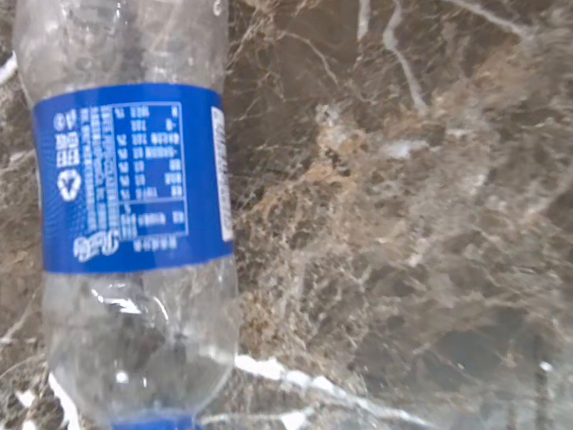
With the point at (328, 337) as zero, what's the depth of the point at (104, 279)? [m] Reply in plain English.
That's about -0.063 m.
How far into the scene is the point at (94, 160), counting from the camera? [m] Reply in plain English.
I'd say 0.099 m.
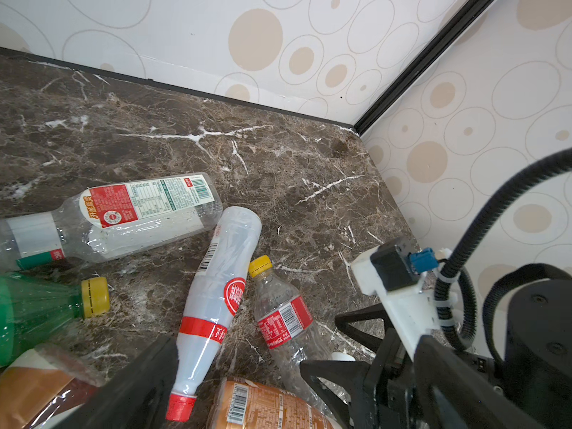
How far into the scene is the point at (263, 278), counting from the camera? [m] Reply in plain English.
I'd say 0.298 m.
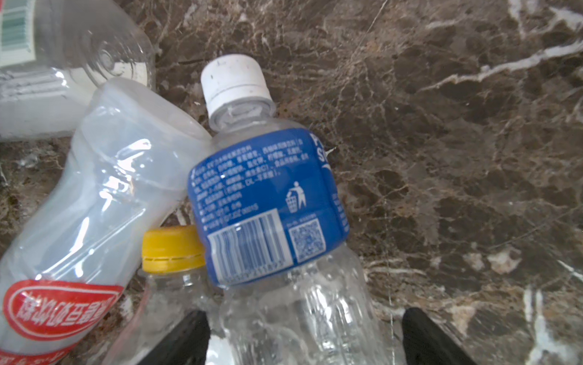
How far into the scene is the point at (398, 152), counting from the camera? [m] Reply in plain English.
I'd say 0.139 m.
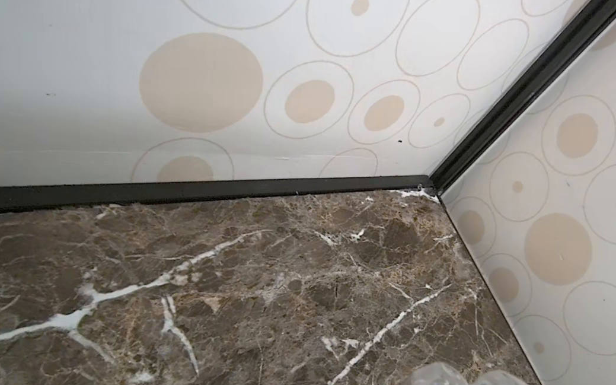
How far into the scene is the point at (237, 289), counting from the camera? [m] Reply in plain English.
I'd say 0.405 m.
